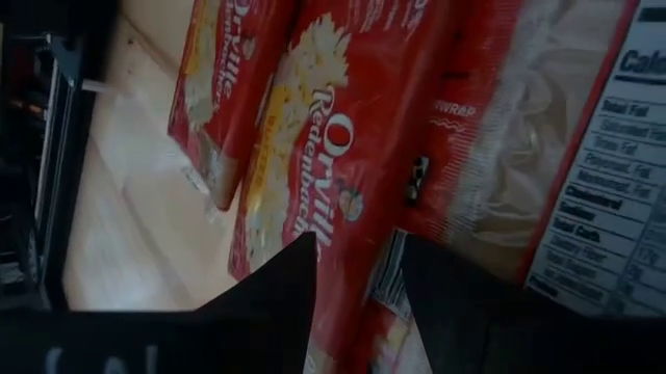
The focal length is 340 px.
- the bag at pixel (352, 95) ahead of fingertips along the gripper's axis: 1.8 cm
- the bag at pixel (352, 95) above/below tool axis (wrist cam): Up 4.7 cm
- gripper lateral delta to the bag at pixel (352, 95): Left 0.5 cm
